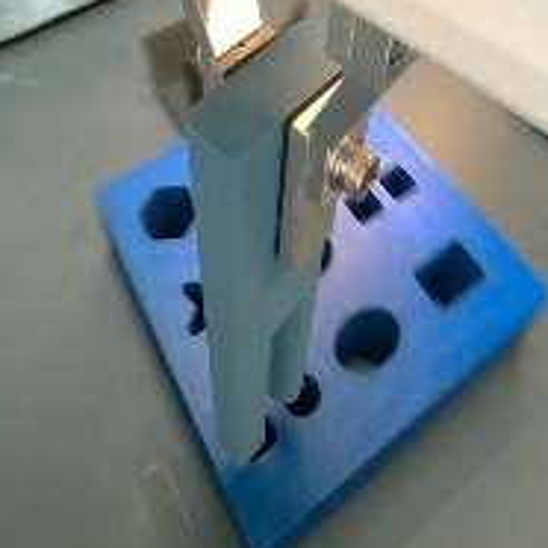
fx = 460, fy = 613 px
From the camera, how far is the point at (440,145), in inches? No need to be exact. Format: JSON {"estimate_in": 17}
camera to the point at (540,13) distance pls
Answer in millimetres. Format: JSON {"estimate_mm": 65}
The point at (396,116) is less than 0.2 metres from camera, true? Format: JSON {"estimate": false}
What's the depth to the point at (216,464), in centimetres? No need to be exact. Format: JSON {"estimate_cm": 25}
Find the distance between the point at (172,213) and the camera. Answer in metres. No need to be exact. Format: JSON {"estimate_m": 0.36}
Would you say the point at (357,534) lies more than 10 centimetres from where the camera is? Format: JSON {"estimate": true}
